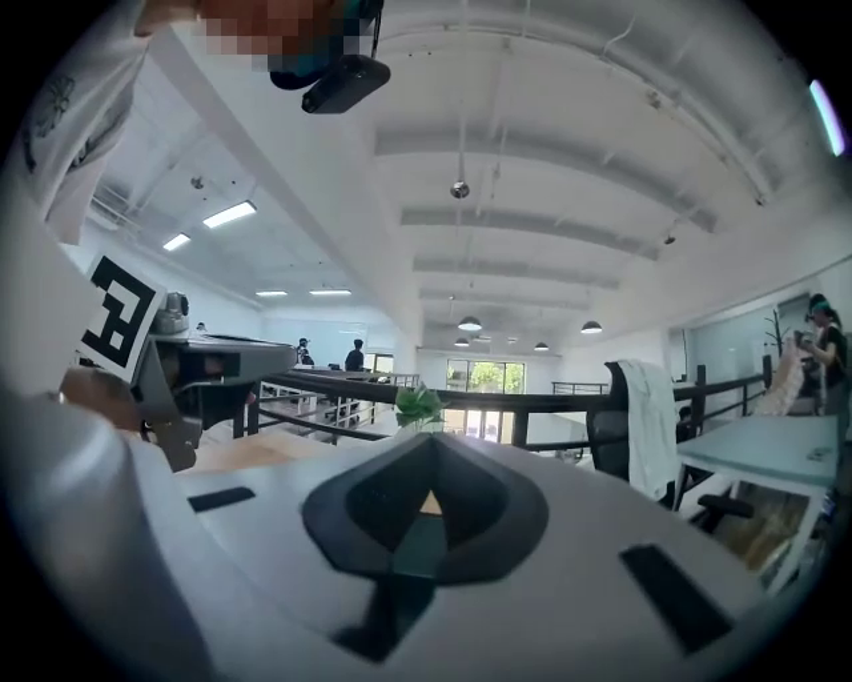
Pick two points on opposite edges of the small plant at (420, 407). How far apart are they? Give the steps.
Real span ≈ 12.7 cm
Edges: (396, 412), (441, 403)
Span in pixels = √((441 − 396)² + (412 − 403)²) = 46 px
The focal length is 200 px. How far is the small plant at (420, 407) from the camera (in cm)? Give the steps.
Distance from the camera = focal length × real span ÷ span in pixels = 200 × 12.7 ÷ 46 = 55.2 cm
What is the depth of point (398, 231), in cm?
358.9
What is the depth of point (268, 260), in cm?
474.7
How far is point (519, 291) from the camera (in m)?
5.437
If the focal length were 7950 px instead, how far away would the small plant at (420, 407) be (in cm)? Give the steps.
Distance from the camera = focal length × real span ÷ span in pixels = 7950 × 12.7 ÷ 46 = 2194.9 cm
